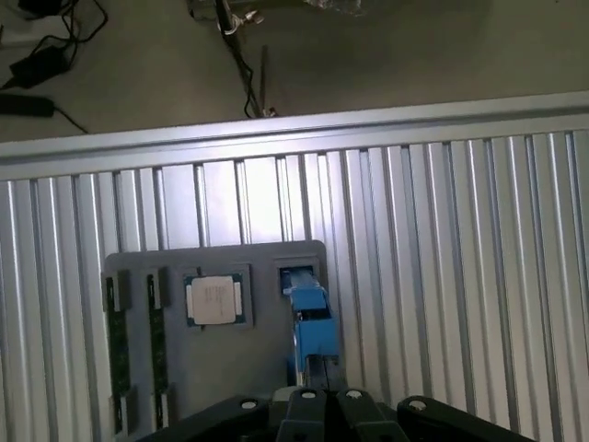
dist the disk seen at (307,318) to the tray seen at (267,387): 183 millimetres
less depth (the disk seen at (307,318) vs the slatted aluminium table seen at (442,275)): the disk
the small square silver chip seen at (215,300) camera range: 320 millimetres
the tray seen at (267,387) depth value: 333 millimetres
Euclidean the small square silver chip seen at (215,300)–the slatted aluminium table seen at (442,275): 212 millimetres
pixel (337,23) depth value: 1192 millimetres
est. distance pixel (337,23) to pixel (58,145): 1100 millimetres
